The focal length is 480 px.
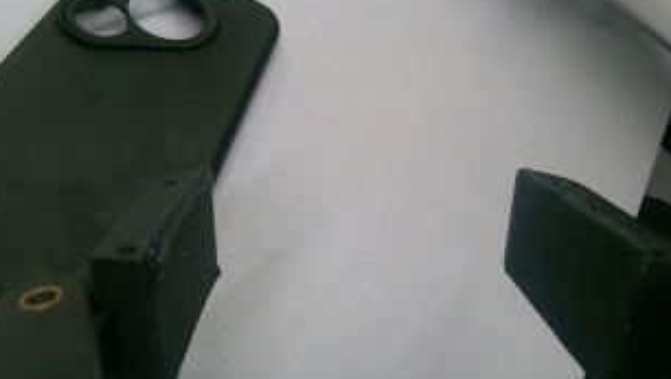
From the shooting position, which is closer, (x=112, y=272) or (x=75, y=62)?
(x=112, y=272)

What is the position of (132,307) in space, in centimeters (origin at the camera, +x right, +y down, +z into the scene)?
(-3.0, 1.8, 6.9)

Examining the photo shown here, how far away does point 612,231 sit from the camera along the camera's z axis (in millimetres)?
77

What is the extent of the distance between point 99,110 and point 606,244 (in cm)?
14.5

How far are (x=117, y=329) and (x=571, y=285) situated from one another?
0.076m

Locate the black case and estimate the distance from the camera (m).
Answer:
(47, 152), 0.139 m

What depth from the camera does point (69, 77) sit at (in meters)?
0.152

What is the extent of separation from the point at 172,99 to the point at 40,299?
107 mm

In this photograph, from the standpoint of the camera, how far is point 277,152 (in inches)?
7.34

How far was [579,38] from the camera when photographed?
33.2cm

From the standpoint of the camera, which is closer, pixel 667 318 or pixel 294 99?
pixel 667 318

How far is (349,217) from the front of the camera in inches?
7.31

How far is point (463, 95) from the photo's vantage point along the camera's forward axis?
251 mm

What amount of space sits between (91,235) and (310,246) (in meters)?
0.073

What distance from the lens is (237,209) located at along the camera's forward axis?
6.61 inches

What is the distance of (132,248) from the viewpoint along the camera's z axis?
2.76 inches

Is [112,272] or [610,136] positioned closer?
[112,272]

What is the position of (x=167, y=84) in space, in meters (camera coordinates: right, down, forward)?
(-0.060, -0.037, 0.166)
